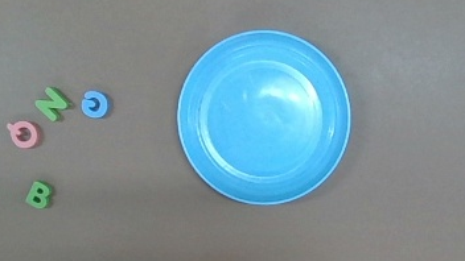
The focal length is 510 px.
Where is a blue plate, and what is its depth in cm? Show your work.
Pixel: (263, 115)
Edges: (263, 30), (263, 204)
Size in the image = 204 - 30 = 174 px
True size ~ 19.9 cm
Distance = focal length * true size / size in the image = 510 * 19.9 / 174 = 58.3 cm
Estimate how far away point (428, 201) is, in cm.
61.6
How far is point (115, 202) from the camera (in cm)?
62.9
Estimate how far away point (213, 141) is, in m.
0.607
